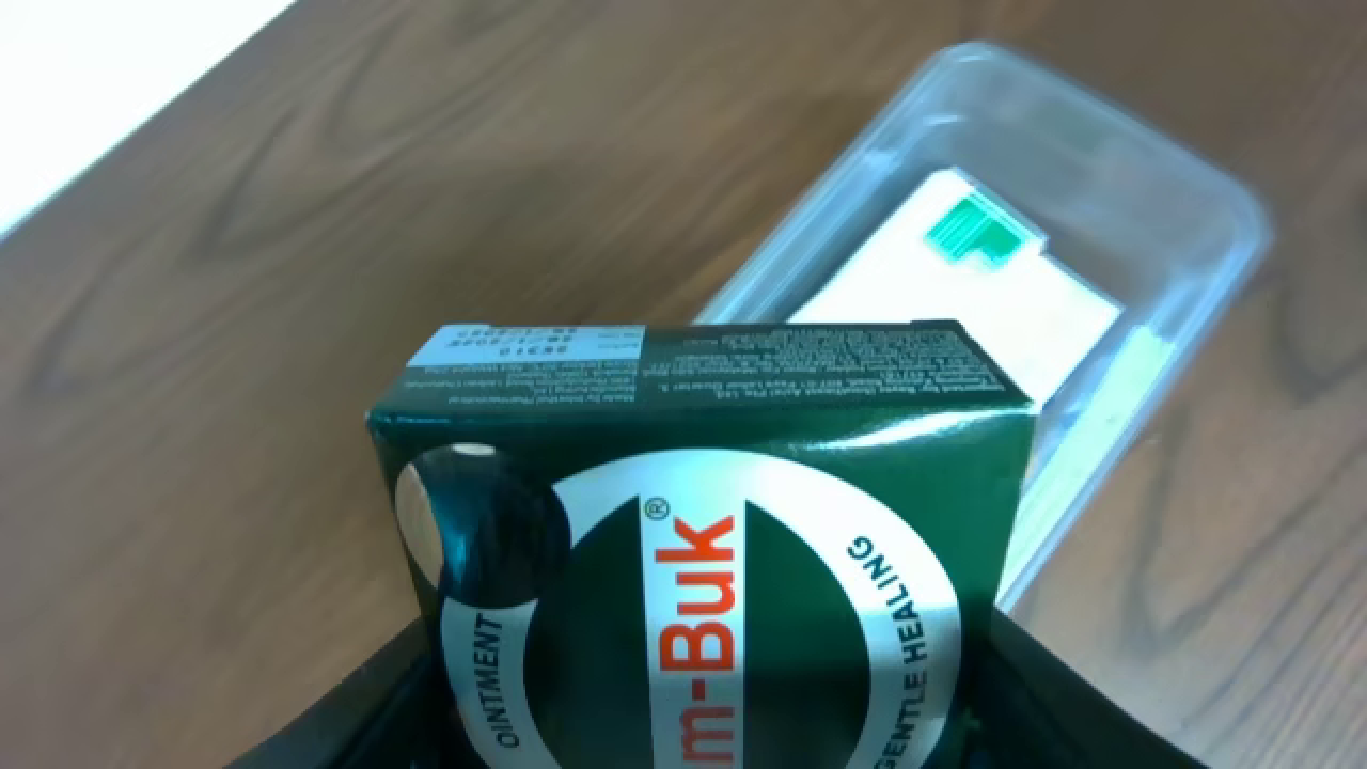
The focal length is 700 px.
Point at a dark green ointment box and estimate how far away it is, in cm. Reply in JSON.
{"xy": [705, 503], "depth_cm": 6.6}
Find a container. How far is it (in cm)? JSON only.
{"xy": [1156, 227], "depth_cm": 32.5}
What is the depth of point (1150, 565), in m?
0.297
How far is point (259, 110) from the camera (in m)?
0.402
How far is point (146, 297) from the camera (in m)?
0.373
